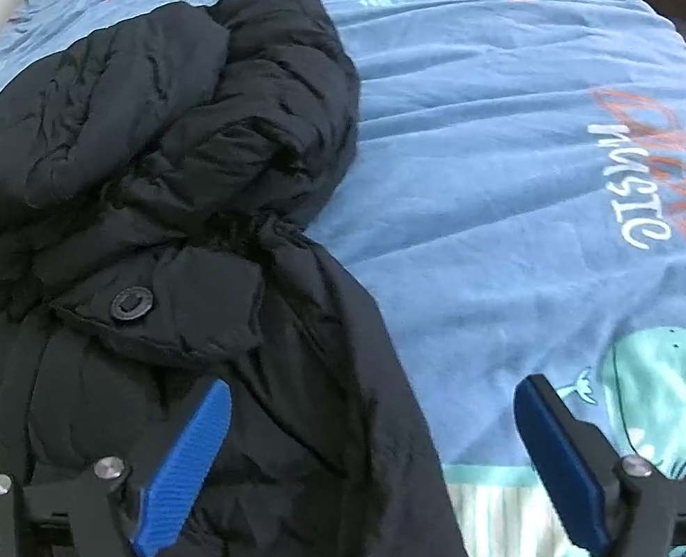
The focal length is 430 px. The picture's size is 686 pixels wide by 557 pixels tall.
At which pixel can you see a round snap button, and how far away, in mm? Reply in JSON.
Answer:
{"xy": [130, 303], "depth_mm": 244}

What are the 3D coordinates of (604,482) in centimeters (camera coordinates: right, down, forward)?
(4.8, 3.9, 6.3)

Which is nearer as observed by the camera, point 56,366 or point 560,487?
point 560,487

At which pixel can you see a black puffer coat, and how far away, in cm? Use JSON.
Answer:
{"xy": [157, 240], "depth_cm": 27.7}

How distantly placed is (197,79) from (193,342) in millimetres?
212

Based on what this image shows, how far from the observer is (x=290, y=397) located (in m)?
0.246

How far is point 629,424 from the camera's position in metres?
0.235

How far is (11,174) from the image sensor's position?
235 millimetres

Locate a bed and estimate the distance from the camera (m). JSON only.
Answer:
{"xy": [519, 129], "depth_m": 0.348}

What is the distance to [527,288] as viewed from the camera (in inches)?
11.17

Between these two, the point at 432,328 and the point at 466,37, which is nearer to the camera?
the point at 432,328

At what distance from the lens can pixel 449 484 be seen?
239 mm

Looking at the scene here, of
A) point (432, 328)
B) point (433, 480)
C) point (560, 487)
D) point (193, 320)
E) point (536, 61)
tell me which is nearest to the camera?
point (560, 487)

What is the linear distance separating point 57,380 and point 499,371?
0.307 meters

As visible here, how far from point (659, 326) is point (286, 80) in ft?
1.117

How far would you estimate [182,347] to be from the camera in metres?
0.227

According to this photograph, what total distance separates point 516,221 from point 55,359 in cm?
36.3

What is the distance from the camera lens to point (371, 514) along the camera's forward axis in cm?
19.0

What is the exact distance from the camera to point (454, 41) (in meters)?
0.417

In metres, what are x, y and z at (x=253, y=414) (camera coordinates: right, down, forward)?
(-0.053, 0.081, 0.242)
